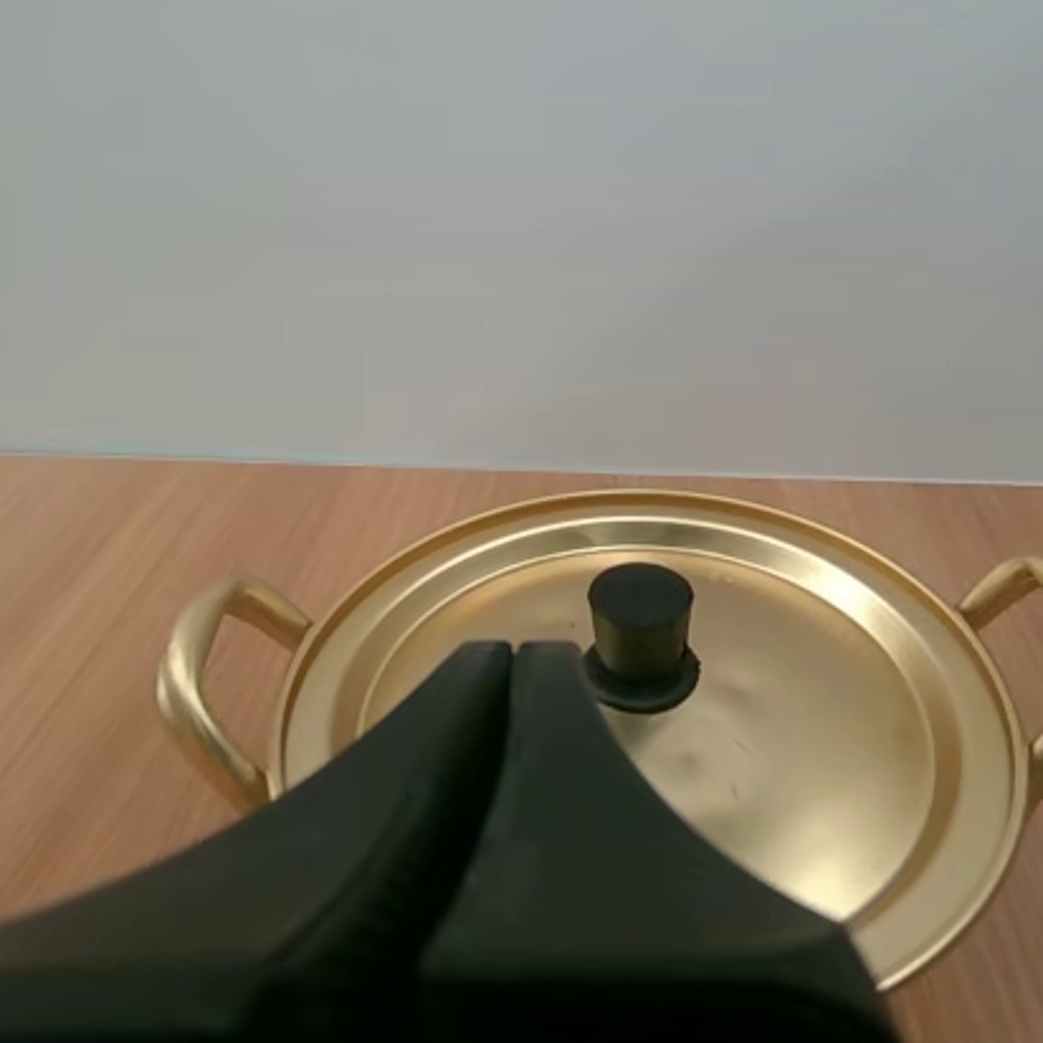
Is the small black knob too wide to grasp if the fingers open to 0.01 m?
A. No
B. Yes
B

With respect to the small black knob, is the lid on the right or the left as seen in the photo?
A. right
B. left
A

